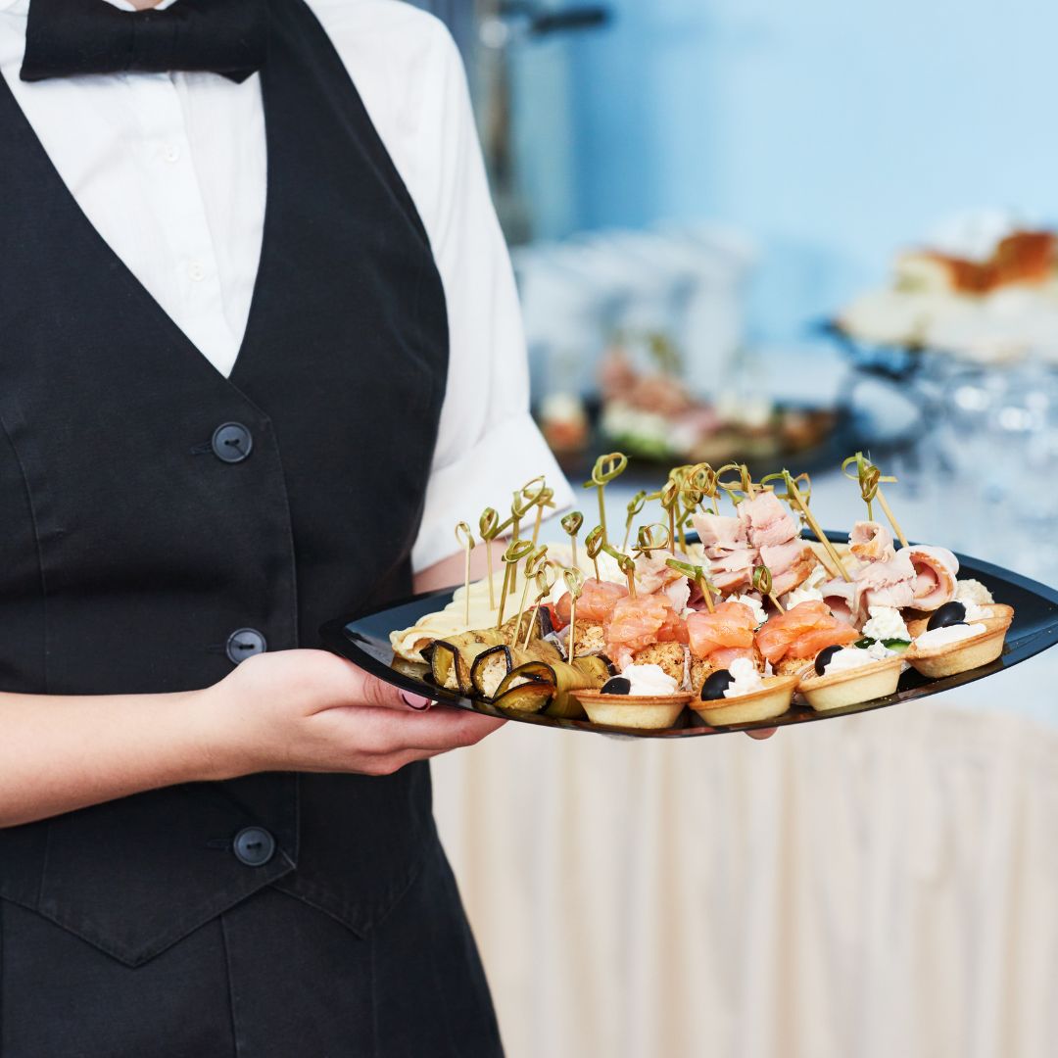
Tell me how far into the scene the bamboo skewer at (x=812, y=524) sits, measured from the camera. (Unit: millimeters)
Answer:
I'd estimate 968 millimeters.
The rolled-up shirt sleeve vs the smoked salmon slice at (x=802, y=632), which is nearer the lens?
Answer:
The smoked salmon slice is closer to the camera.
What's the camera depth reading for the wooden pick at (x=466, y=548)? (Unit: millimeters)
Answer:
Maybe 1055 millimeters.
